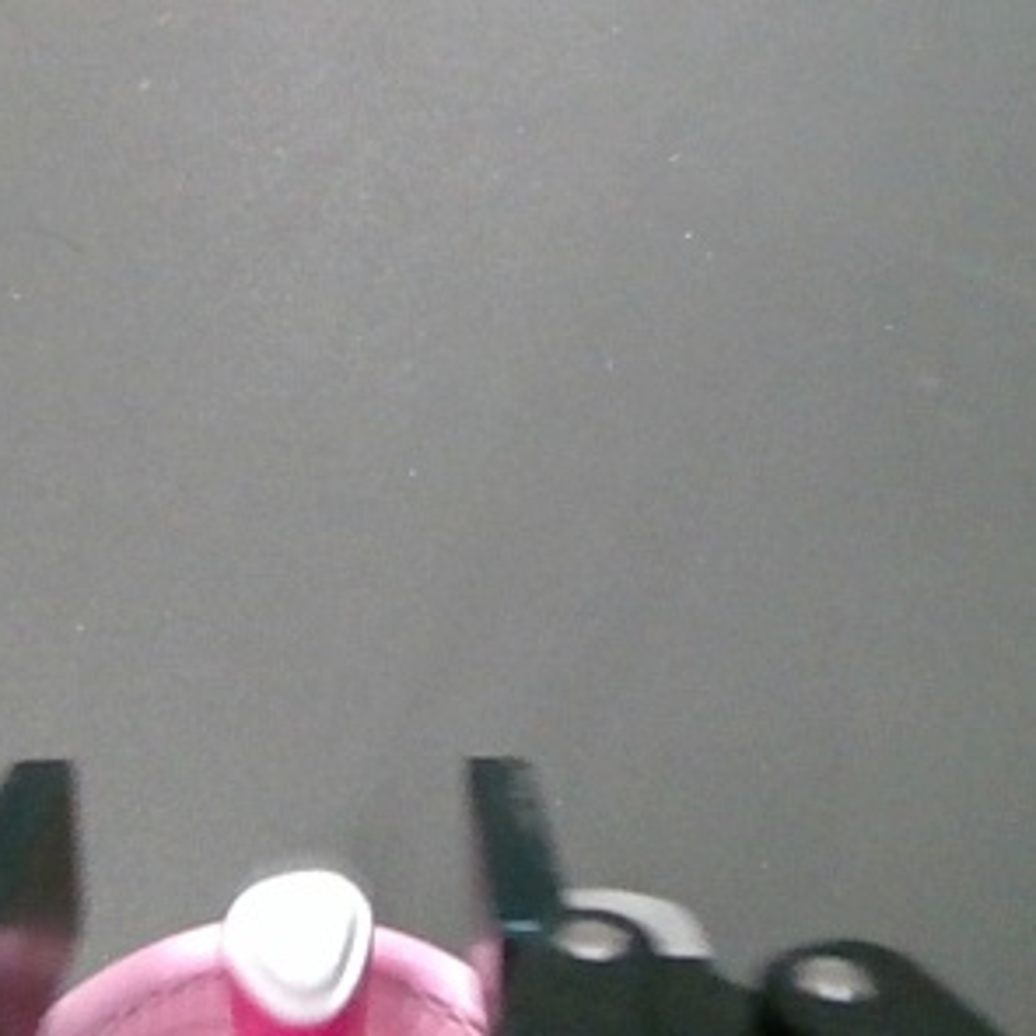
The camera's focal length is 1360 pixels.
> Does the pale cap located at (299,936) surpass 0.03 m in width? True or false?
false
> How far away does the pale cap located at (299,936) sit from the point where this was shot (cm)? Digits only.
16.2
